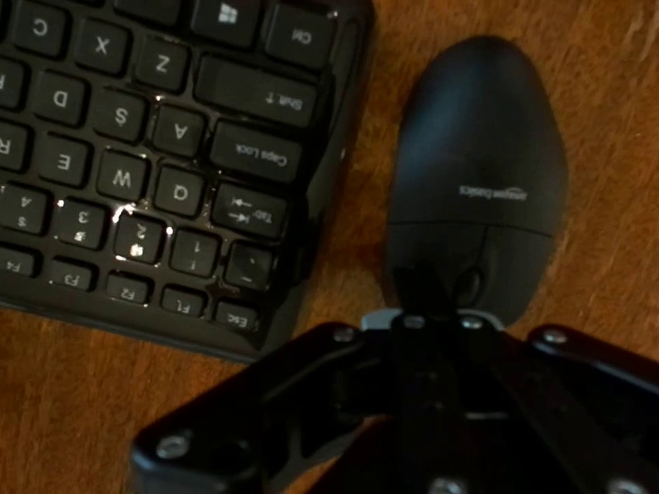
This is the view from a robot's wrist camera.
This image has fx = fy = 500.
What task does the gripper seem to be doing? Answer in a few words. Grasping or moving a computer mouse
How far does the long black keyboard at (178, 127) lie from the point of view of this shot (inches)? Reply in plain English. Somewhere near 6.3 in.
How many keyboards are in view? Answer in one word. One
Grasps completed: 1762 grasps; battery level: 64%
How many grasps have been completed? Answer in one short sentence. 1762 grasps have been completed.
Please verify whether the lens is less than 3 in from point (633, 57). no
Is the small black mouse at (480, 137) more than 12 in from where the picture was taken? no
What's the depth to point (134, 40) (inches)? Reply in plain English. Depth: 6.2 in.
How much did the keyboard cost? The photo can't show what the keyboard cost.
